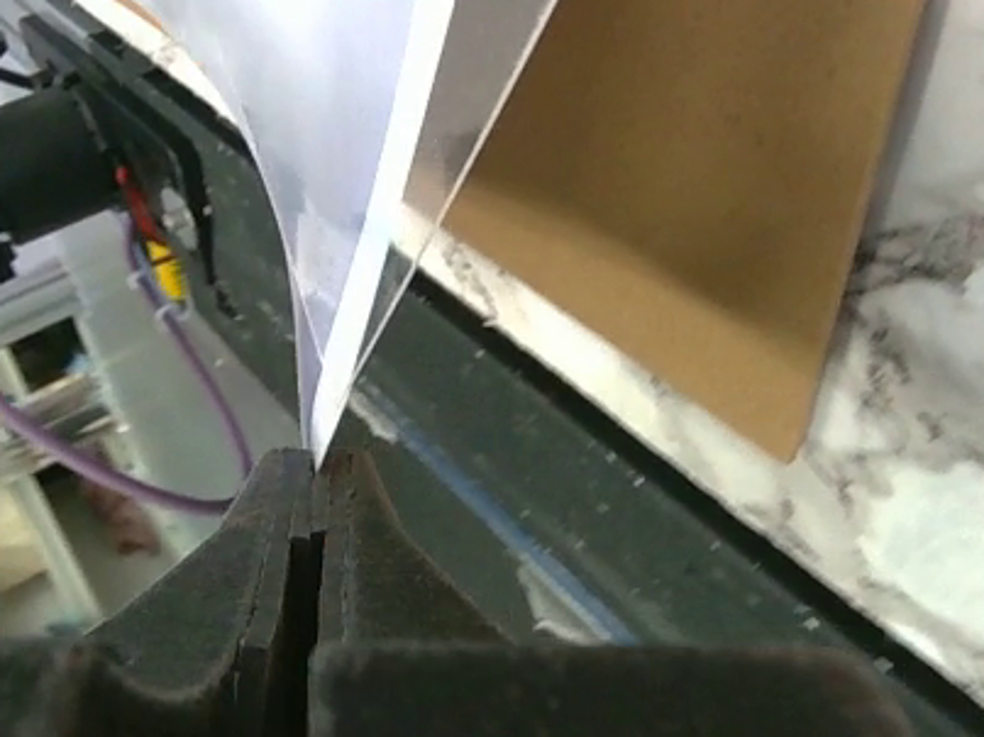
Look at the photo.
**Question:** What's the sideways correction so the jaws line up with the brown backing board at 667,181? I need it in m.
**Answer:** right by 0.056

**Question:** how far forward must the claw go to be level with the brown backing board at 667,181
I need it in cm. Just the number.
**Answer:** 4.0

